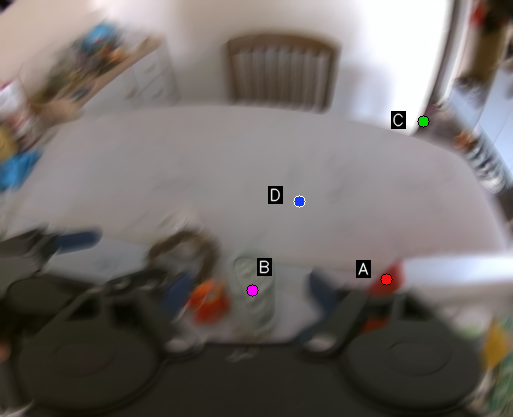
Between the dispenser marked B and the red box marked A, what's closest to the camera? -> the red box
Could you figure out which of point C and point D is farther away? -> point C
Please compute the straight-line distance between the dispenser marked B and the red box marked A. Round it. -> 0.12 m
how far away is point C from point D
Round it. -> 2.40 m
